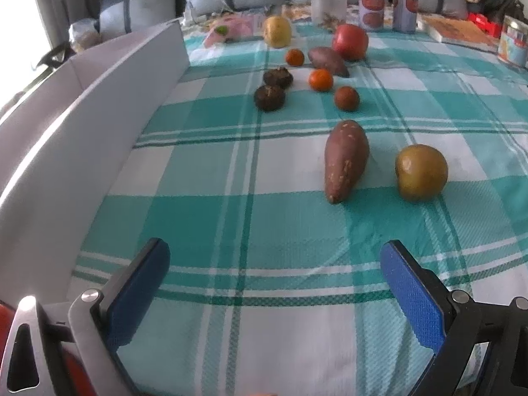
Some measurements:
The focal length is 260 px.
1. Would a gripper entering from the right border of the photo reach the round brown-green fruit @ x=421, y=171 sooner than one entering from the left border?
yes
2. In the sentence 'the yellow fruit @ x=276, y=31 is ___ than the small brown fruit @ x=347, y=97', which word makes the sentence true, bigger or smaller?
bigger
3. To make the red apple as far from the camera as the sweet potato, which way would the red apple need to move, toward the camera or away from the camera?
toward the camera
4. Assuming they are the same real size, which would fill less of this camera's frame, the red apple or the sweet potato?
the red apple
